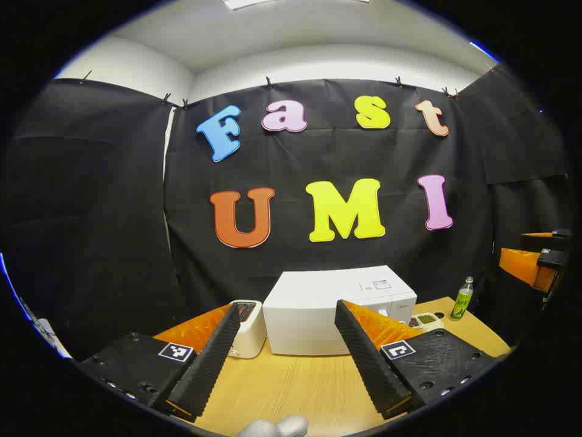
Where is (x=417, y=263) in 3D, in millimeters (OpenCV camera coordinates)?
(577, 229, 728)

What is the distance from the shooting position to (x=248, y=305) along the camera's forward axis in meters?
0.55

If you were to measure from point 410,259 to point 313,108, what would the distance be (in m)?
0.93

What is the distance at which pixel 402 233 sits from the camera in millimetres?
746

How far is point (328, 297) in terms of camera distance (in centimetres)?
43.7

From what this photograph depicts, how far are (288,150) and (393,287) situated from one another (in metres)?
0.74

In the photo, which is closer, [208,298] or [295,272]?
[295,272]

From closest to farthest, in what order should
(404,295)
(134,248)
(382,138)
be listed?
(404,295)
(134,248)
(382,138)

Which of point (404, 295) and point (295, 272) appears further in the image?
point (295, 272)

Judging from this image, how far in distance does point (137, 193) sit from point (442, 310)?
1415 mm

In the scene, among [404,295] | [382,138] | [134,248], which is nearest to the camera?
[404,295]

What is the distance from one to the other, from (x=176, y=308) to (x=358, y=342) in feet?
3.24

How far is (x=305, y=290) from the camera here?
49.4 cm

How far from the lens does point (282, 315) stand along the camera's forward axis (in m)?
0.41

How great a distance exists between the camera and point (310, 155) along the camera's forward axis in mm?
822

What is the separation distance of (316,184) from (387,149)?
0.40 metres

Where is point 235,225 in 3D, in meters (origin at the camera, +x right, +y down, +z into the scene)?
(-0.240, 0.034, 0.814)

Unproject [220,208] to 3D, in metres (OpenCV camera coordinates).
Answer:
(-0.312, -0.051, 0.816)

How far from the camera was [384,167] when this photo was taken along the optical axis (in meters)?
0.78

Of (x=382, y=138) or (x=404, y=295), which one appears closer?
(x=404, y=295)

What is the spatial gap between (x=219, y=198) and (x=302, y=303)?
0.62 m

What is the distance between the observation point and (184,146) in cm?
82.6

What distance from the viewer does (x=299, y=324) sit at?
41.0 centimetres
